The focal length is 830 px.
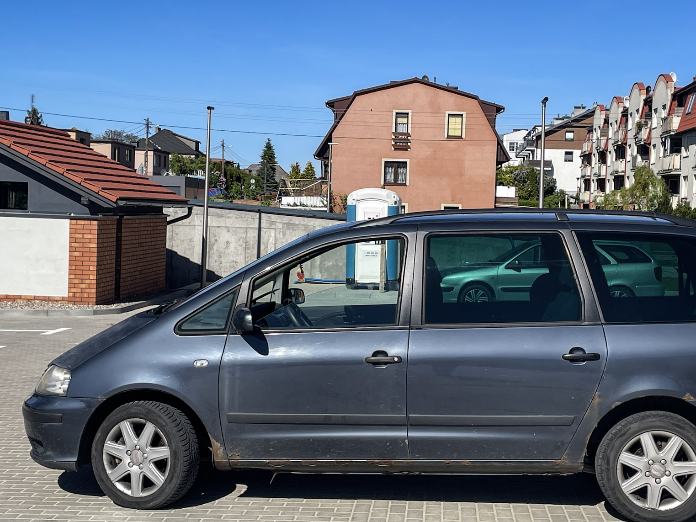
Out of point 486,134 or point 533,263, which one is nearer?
point 533,263

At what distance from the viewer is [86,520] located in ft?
16.7

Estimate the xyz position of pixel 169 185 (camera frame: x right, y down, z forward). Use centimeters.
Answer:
(-1319, -557, 6186)

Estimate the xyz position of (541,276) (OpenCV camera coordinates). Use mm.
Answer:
(1228, 97, 5257)

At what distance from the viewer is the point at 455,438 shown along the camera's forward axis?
4.99 m

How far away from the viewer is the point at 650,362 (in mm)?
4927

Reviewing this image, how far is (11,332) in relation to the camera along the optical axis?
45.5ft

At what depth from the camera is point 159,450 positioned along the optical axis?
5.16 meters

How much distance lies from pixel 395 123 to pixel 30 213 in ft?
126

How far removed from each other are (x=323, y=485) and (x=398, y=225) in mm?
1915

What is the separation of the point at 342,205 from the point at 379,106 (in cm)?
694

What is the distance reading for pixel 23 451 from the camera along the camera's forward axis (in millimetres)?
6646

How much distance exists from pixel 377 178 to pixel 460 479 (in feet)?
158

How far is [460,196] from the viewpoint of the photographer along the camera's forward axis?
5274cm

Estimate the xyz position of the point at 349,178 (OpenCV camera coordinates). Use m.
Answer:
(0.12, -5.30, 53.70)

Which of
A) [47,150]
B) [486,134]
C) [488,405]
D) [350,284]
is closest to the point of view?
[488,405]

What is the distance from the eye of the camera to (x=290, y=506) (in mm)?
5350

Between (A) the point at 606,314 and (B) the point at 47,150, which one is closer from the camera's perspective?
(A) the point at 606,314

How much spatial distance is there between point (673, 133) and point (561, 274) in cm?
5259

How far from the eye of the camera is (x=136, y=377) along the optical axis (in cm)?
511

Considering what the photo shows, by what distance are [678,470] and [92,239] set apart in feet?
46.3

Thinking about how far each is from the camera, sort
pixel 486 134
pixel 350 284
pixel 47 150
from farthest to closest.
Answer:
pixel 486 134, pixel 47 150, pixel 350 284

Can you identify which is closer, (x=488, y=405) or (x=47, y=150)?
(x=488, y=405)
